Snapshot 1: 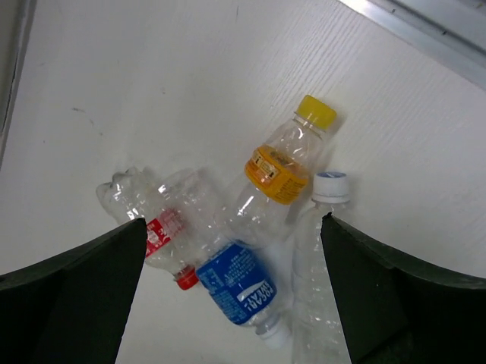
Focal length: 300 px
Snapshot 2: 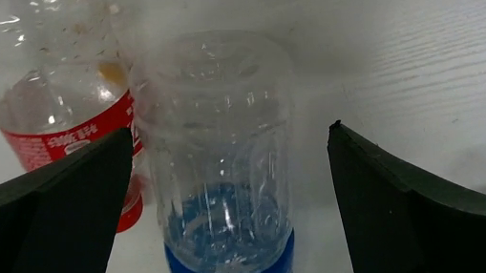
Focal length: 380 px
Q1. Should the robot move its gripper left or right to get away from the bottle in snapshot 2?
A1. Right

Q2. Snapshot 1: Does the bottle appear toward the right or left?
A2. Right

